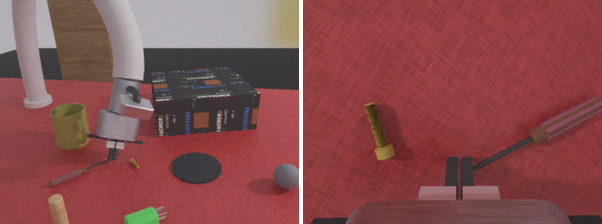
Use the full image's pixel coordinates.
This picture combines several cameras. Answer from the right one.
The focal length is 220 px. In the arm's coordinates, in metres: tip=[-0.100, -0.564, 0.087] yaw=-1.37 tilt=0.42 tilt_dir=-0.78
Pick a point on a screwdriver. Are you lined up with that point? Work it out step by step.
Screwdriver: pixel (553, 127)
Going straight down, the gripper lands at: (454, 159)
Offset right in the image ≈ 0.069 m
Offset up in the image ≈ 0.019 m
Image right, in the arm's axes = (cos(yaw), sin(yaw)) = (cos(-1.37), sin(-1.37)) = (0.199, -0.980)
Image up, in the arm's axes = (-sin(yaw), cos(yaw)) = (0.980, 0.199)
Move = offset right * image right + offset up * image up = 0.069 * (0.199, -0.980) + 0.019 * (0.980, 0.199) = (0.032, -0.064) m
New position = tip + move = (-0.100, -0.564) + (0.032, -0.064) = (-0.068, -0.628) m
Distance to move = sqrt(0.032^2 + (-0.064)^2) = 0.072 m
Lined up (within 0.02 m)? 0.072 >= 0.02, so no
